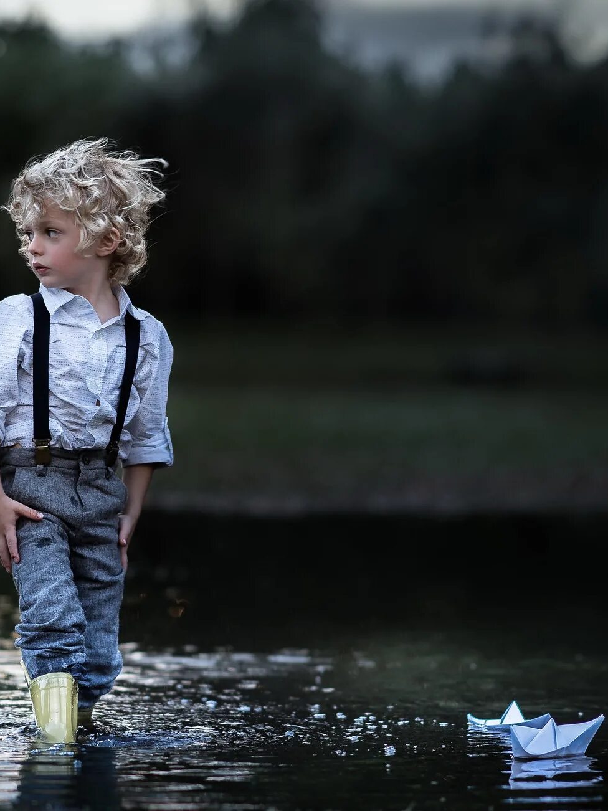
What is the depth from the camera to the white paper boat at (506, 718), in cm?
893.0
